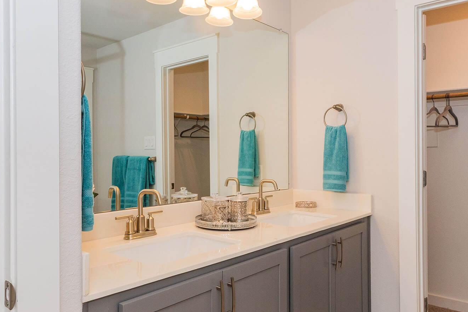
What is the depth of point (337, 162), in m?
2.436
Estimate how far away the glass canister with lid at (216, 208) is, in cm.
192.5
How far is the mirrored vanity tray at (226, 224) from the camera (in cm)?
186.5
